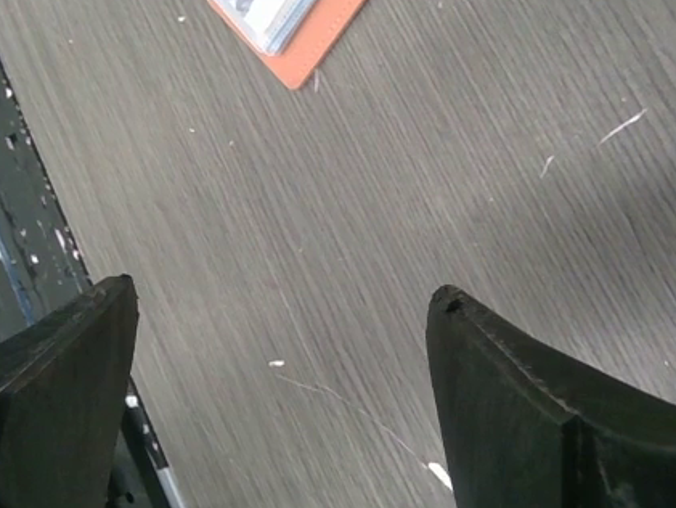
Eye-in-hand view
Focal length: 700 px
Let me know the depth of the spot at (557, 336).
9.6 inches
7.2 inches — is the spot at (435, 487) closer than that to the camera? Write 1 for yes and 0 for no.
0
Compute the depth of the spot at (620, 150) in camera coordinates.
8.7 inches
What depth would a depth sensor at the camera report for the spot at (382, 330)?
11.0 inches
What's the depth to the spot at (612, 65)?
8.6 inches
